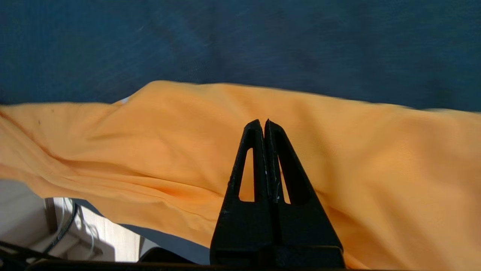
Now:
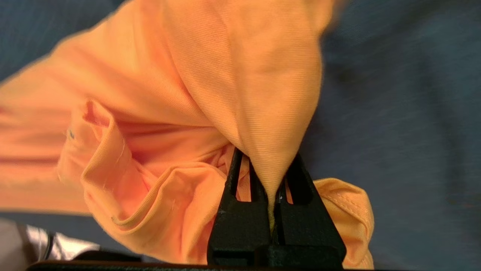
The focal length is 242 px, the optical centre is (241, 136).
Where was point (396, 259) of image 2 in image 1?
out of view
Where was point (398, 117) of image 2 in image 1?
out of view
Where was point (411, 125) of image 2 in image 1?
out of view
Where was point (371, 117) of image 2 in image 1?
out of view
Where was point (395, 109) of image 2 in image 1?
out of view
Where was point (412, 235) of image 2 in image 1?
out of view
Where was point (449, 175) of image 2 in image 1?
out of view
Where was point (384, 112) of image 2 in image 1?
out of view
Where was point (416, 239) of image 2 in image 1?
out of view
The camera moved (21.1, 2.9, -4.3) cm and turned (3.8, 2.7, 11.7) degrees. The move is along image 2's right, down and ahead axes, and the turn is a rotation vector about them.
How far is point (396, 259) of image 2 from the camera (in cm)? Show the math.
In image 1: out of view, so can't triangulate
Depth by eye ≈ 14.5 cm
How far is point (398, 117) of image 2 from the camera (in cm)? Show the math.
In image 1: out of view, so can't triangulate
Depth by eye ≈ 11.9 cm
